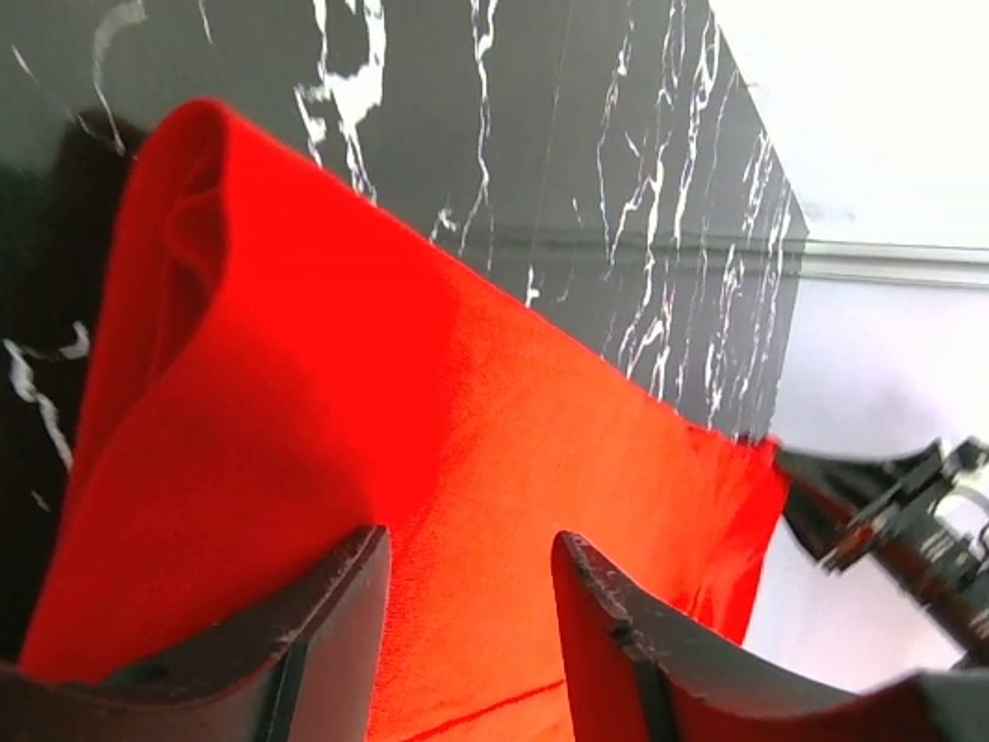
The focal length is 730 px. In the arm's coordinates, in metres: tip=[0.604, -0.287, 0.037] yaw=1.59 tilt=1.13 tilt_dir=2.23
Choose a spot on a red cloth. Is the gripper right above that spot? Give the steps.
Red cloth: at (308, 379)
Spot straight below the gripper: (404, 530)
Offset right in the picture ≈ -0.028 m
Offset up in the picture ≈ 0.038 m
Picture right, in the arm's axes = (cos(yaw), sin(yaw)) = (cos(1.59), sin(1.59)) = (-0.019, 1.000)
Picture up, in the arm's axes = (-sin(yaw), cos(yaw)) = (-1.000, -0.019)
Move = offset right × picture right + offset up × picture up = -0.028 × (-0.019, 1.000) + 0.038 × (-1.000, -0.019) = (-0.037, -0.029) m
New position = tip + move = (0.604, -0.287) + (-0.037, -0.029) = (0.567, -0.316) m
Distance to move = √((-0.037)² + (-0.029)²) = 0.047 m
Lined up (within 0.02 m)? 0.047 ≥ 0.02, so no
